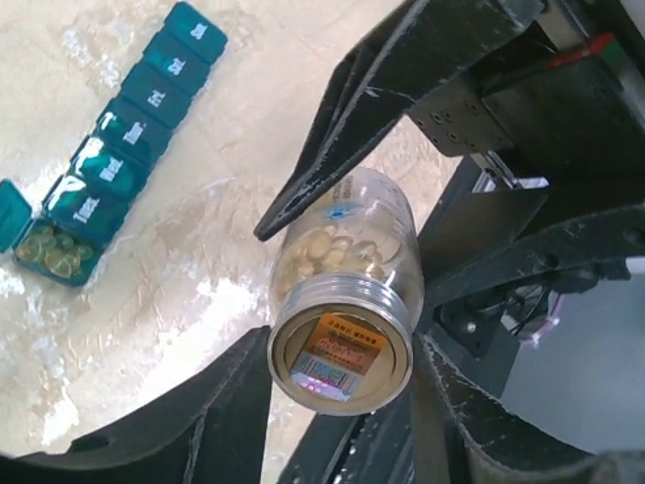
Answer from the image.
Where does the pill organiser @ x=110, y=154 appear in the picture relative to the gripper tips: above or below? The pill organiser @ x=110, y=154 appears above the gripper tips in the picture.
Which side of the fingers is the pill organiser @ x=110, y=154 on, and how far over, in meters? 0.143 m left, more or less.
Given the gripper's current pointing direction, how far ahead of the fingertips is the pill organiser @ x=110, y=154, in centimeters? 16.4 cm more.
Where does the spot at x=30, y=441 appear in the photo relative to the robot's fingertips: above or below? In the photo, the spot at x=30, y=441 is below the robot's fingertips.
